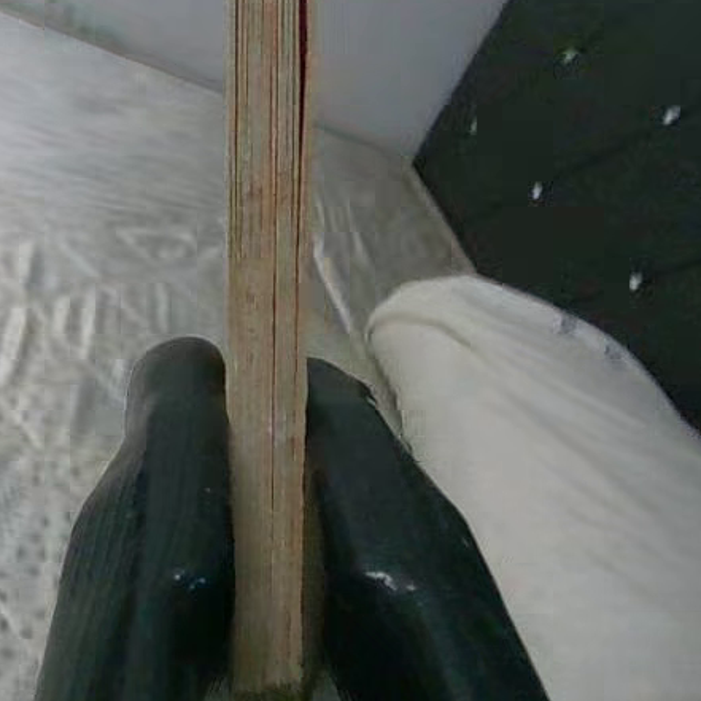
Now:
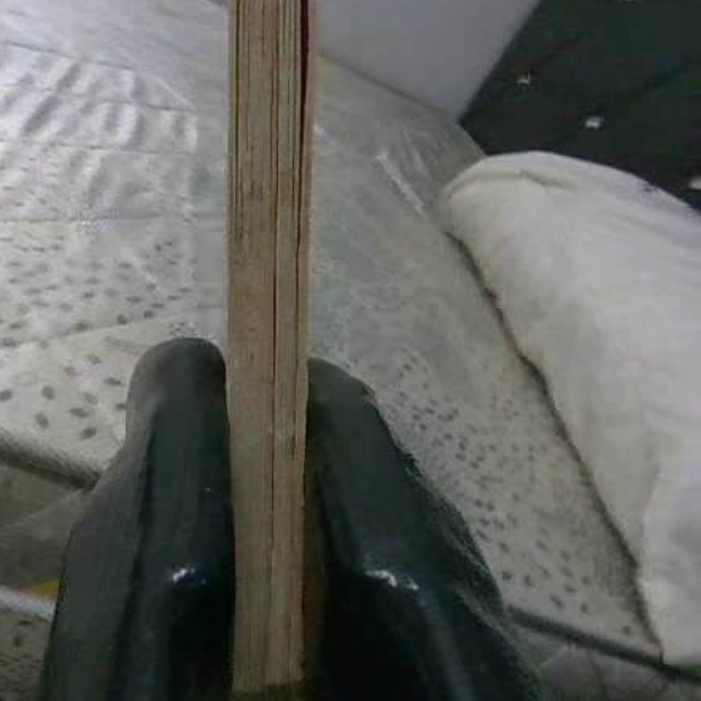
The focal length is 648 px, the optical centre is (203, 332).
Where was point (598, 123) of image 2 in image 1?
[541, 194]
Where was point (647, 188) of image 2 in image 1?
[565, 325]
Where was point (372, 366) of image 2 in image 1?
hidden
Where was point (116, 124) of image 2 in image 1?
[0, 349]
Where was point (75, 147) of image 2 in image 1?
out of view
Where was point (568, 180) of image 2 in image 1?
[481, 335]
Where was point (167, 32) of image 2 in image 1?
[83, 147]
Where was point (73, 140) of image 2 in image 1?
out of view
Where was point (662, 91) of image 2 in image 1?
[598, 171]
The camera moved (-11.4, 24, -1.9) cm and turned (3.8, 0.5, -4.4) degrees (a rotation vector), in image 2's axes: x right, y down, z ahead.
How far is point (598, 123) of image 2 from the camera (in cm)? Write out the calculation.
Match in image 1: (541, 194)
Lens distortion: small
With the camera's turn undone = (541, 194) rotated by (-3.8, -0.5, 4.4) degrees = (538, 264)
Disparity in y = 264 - 123 = 141 px
Pixels from centre = 264 - 332 = -68 px
Depth = (focal length * move down - pixels from centre * move ahead) / disparity = (648 * 24 - (-68) * (-1.9)) / 141 = (15552 - 129.2) / 141 = 15422.8 / 141 = 109.4 cm
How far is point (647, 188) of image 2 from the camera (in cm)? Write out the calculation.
Match in image 1: (565, 325)
Lens distortion: small
With the camera's turn undone = (565, 325) rotated by (-3.8, -0.5, 4.4) degrees = (556, 395)
Disparity in y = 395 - 188 = 207 px
Pixels from centre = 395 - 332 = 63 px
Depth = (focal length * move down - pixels from centre * move ahead) / disparity = (648 * 24 - 63 * (-1.9)) / 207 = (15552 - (-119.7)) / 207 = 15671.7 / 207 = 75.7 cm
